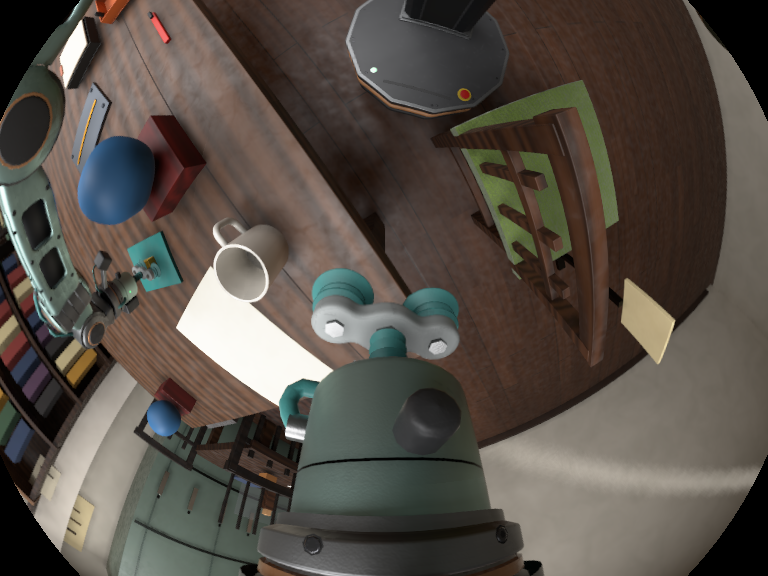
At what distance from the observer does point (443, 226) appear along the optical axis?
1138 mm

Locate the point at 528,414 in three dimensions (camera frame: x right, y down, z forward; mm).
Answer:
(1496, 1310, 2086)

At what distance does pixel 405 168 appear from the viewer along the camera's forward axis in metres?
1.00

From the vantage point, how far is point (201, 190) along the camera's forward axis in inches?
12.89

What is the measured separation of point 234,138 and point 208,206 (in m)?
0.13

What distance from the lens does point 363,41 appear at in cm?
53.8

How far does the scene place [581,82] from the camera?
376 millimetres

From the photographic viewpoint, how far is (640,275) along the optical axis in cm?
125.0

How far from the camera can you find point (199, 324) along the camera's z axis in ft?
1.55

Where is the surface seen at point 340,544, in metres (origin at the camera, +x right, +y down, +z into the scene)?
(-0.007, 0.039, 0.023)

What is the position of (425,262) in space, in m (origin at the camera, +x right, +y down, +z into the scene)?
(0.206, -0.126, 1.234)

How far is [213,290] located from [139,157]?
300 millimetres

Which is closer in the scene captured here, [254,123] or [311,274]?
[254,123]

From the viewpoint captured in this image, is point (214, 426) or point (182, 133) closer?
point (182, 133)

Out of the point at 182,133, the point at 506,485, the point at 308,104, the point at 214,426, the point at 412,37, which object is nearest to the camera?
the point at 182,133

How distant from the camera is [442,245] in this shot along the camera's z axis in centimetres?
118.7

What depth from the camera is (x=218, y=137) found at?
0.29 meters

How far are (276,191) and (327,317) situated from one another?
0.31 m

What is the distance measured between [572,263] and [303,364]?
1.27m

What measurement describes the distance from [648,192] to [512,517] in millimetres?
2931

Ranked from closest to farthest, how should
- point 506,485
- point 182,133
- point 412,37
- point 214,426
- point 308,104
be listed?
point 182,133 < point 412,37 < point 308,104 < point 214,426 < point 506,485

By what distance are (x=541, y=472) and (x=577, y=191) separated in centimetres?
276.3

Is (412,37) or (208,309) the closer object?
(208,309)
